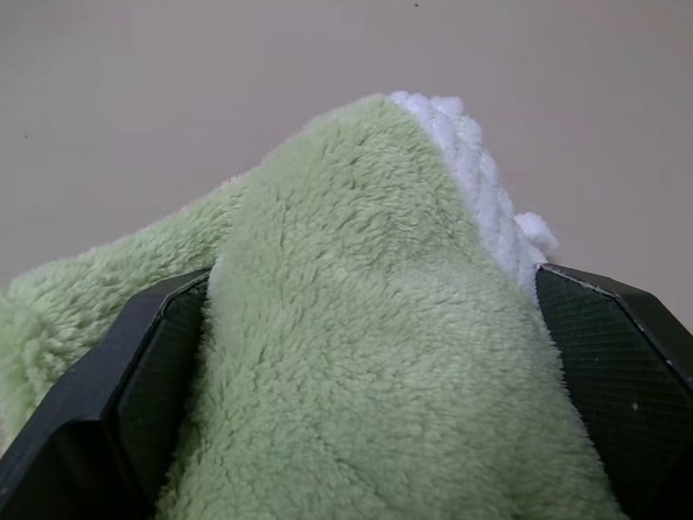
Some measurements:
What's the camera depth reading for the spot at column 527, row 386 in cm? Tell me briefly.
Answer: The camera is 7.5 cm from the spot at column 527, row 386.
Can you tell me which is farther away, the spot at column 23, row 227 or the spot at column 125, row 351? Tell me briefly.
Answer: The farther one is the spot at column 23, row 227.
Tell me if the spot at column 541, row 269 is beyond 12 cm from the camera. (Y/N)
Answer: N
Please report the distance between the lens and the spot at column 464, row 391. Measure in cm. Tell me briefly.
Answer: Looks like 7.0 cm.
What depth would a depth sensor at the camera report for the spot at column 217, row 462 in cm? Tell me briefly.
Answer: Maybe 6.5 cm.
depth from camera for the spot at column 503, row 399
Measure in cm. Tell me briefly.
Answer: 7.1 cm.
